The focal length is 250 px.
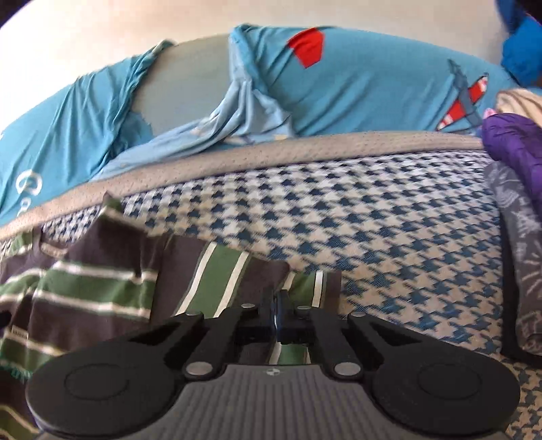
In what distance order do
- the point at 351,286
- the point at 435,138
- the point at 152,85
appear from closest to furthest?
the point at 351,286 → the point at 152,85 → the point at 435,138

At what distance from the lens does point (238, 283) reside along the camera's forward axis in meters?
0.18

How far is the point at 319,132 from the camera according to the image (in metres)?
0.31

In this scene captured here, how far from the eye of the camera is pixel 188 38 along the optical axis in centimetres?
28.5

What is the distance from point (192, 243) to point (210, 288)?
0.05 m

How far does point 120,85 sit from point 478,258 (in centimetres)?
45.6

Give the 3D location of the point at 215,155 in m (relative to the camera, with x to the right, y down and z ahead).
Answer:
(-0.068, -0.096, 0.290)

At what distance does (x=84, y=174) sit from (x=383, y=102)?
1.467ft

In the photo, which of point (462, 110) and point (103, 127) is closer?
point (103, 127)

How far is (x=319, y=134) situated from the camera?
1.033 ft

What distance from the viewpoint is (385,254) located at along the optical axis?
0.20m

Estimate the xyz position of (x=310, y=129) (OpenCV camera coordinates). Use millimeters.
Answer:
(50, -140, 310)

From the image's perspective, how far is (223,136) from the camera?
287 millimetres

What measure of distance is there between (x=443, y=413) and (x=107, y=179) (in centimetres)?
37.7

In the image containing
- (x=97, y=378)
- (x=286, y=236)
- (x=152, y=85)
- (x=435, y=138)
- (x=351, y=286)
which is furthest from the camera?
(x=435, y=138)

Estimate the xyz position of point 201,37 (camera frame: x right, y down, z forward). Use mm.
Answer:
(-109, -303, 288)

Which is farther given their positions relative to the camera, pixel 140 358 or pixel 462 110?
pixel 462 110

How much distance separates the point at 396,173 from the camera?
0.27 meters

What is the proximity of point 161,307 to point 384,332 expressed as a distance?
0.526ft

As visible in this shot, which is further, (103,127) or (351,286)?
(103,127)

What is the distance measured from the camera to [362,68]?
27.9cm

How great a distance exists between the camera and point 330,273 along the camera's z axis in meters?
0.19

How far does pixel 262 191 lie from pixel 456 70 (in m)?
0.41
